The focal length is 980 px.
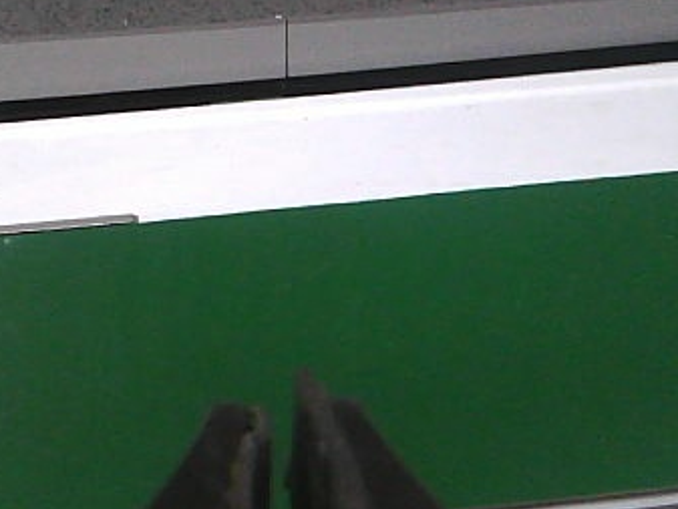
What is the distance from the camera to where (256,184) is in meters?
0.534

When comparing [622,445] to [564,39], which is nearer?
[622,445]

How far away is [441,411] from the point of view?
1.149ft

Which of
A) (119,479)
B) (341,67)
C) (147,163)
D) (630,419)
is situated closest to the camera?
(119,479)

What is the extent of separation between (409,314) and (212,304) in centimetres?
7.6

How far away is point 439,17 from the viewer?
57.0 centimetres

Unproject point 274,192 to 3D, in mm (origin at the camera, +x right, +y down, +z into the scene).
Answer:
(-35, -34, 529)

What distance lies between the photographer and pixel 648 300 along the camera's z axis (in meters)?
0.388

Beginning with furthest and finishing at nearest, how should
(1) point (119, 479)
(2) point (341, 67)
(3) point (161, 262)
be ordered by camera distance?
(2) point (341, 67), (3) point (161, 262), (1) point (119, 479)

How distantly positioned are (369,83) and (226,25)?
98mm

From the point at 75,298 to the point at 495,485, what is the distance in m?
0.173

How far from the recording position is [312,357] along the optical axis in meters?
0.366

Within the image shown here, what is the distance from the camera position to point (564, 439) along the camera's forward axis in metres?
0.343

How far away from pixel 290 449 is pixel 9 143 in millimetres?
301

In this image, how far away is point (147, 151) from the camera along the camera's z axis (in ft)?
1.805

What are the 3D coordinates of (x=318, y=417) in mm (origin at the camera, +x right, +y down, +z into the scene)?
(-2, 18, 108)

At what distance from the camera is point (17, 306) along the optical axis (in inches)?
14.93

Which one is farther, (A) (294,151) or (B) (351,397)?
(A) (294,151)

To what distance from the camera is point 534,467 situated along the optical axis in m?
0.336

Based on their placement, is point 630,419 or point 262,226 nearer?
point 630,419

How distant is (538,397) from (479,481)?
0.136 feet

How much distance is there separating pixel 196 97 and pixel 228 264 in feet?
0.706

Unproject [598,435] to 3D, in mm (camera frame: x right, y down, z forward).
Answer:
(88, 62, 345)
